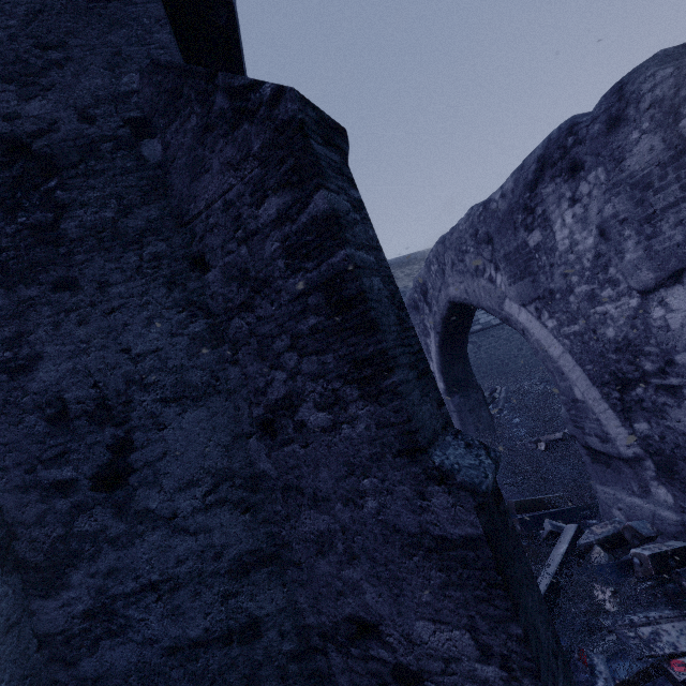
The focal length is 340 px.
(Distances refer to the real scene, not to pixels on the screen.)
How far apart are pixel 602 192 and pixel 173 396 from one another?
4155 mm

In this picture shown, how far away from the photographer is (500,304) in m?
5.10

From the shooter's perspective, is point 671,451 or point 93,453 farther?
point 671,451

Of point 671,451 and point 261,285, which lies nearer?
point 261,285

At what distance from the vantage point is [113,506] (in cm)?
275

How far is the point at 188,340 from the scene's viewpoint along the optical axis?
2.95 metres

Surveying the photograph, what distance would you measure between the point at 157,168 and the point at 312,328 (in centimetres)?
215

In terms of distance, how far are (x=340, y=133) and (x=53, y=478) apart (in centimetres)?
357

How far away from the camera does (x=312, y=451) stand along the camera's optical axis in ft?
8.48

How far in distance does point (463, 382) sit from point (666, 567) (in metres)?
5.87

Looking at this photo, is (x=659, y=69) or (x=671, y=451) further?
(x=671, y=451)

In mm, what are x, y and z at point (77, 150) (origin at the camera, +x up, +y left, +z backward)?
(1699, 2343, -3029)

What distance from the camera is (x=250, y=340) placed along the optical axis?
110 inches

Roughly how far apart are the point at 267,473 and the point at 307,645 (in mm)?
1430

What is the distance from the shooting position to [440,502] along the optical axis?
2123 millimetres

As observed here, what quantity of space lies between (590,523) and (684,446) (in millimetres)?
2006

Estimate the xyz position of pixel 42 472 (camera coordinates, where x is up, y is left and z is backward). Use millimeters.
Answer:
(-1026, 2388, -2725)

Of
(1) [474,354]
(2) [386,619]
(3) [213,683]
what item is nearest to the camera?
(2) [386,619]

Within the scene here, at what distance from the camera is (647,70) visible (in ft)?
8.21

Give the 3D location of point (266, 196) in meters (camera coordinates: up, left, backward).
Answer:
(1.08, 0.57, -2.54)

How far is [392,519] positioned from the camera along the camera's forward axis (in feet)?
7.54

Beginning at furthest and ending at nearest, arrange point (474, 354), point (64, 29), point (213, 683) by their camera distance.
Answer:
point (474, 354) → point (64, 29) → point (213, 683)

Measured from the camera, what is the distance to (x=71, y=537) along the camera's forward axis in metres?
2.70
